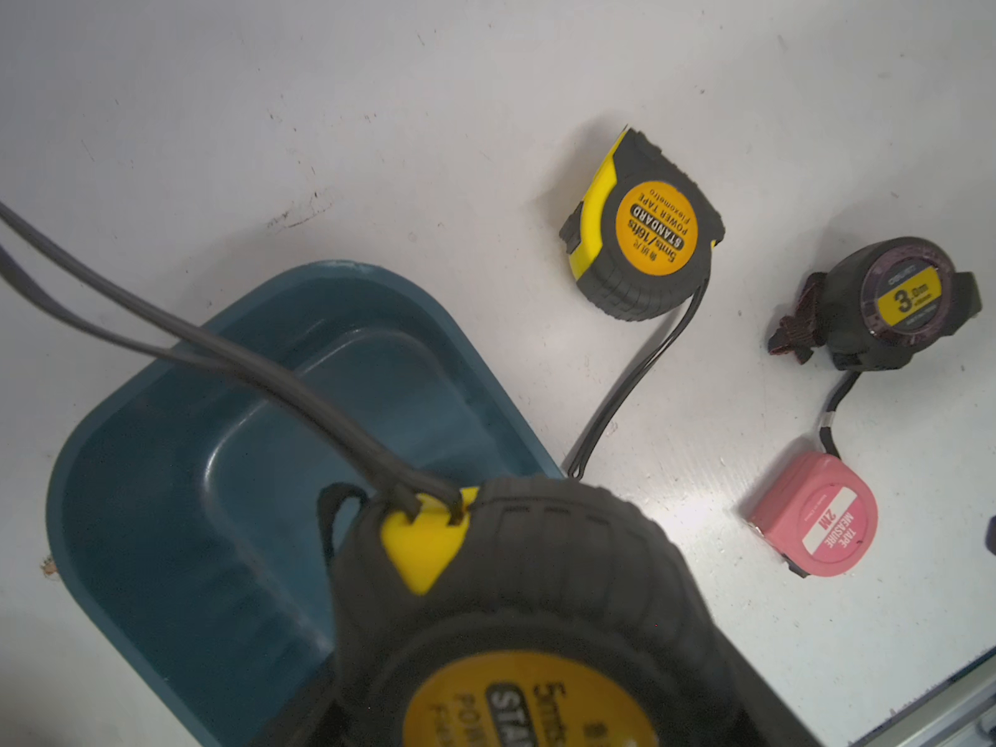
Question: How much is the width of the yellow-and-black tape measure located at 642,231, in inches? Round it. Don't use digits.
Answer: three inches

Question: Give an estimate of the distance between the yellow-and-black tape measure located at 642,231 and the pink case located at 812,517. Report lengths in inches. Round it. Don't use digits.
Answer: seven inches

